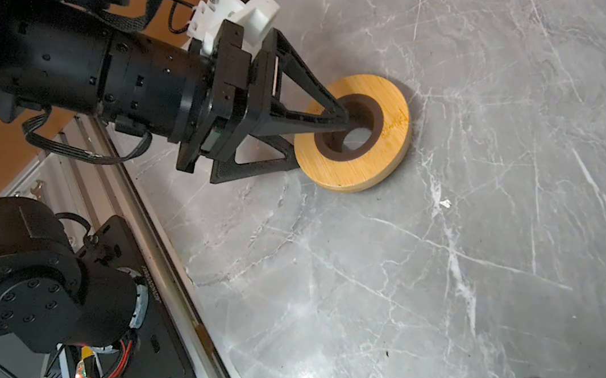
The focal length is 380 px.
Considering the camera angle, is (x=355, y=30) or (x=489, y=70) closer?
(x=489, y=70)

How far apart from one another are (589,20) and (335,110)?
0.211 m

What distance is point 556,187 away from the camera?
247 millimetres

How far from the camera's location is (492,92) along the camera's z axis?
0.962 feet

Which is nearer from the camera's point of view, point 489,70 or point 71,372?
point 489,70

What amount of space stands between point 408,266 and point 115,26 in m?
0.237

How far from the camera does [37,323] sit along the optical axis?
273mm

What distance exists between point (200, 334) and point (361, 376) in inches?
5.80

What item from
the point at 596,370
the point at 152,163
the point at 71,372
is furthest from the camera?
the point at 152,163

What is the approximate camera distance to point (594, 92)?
259 mm

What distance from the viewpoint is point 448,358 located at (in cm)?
23.9

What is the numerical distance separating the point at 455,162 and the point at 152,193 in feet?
1.020

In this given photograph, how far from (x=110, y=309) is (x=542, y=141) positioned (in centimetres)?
35.5

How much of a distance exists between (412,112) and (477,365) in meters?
0.185

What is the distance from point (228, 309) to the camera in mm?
326

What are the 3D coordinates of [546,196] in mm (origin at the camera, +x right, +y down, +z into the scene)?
(165, 4, 248)

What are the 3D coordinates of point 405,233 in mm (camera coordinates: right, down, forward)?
(77, 31, 282)

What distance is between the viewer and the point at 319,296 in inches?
11.56

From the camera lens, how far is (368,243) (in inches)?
11.50

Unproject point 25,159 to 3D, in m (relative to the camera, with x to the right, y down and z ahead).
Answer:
(-0.383, -0.039, 0.560)

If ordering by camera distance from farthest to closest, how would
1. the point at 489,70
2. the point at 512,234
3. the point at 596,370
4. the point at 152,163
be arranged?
the point at 152,163
the point at 489,70
the point at 512,234
the point at 596,370

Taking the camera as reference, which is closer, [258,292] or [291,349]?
[291,349]

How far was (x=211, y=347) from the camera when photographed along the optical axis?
32.7 cm
